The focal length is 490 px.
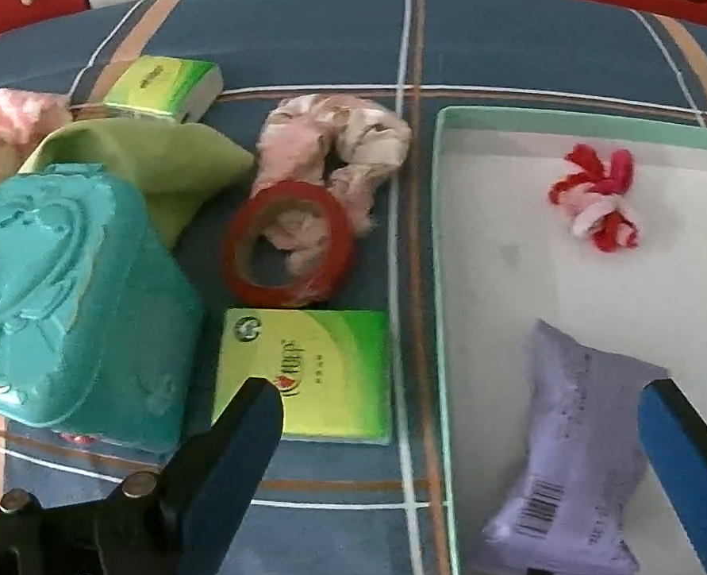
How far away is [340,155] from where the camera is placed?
9.01 inches

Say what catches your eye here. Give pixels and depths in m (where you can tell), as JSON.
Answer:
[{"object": "green cloth", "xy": [158, 165], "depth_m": 0.188}, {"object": "green tissue pack", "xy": [306, 375], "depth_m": 0.169}, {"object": "mint-rimmed white tray", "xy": [448, 310]}, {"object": "red tape roll", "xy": [290, 246], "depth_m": 0.214}, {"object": "purple packet", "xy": [562, 459], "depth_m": 0.140}, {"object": "pink scrunchie", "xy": [340, 152], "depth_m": 0.228}]

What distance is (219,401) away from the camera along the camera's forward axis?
170mm

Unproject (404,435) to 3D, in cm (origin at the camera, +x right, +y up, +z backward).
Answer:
(1.8, -5.6, -17.9)

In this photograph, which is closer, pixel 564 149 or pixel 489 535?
pixel 489 535

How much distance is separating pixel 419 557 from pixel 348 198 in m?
0.15

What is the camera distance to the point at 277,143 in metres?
0.21

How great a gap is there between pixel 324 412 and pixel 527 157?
6.31 inches

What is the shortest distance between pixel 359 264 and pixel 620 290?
0.12m

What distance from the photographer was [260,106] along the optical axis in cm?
26.5

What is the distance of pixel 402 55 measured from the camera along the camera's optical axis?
28.1cm

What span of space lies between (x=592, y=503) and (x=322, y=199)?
152 millimetres

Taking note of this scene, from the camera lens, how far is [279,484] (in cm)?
17.4

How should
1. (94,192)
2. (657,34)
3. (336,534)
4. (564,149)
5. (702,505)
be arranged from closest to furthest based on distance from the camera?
(702,505)
(94,192)
(336,534)
(564,149)
(657,34)

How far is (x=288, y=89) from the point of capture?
0.27 meters

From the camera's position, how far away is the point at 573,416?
5.82 inches

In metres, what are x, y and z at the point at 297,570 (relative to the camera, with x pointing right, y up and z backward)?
(-0.025, -0.103, -0.158)

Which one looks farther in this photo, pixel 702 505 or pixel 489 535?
pixel 489 535
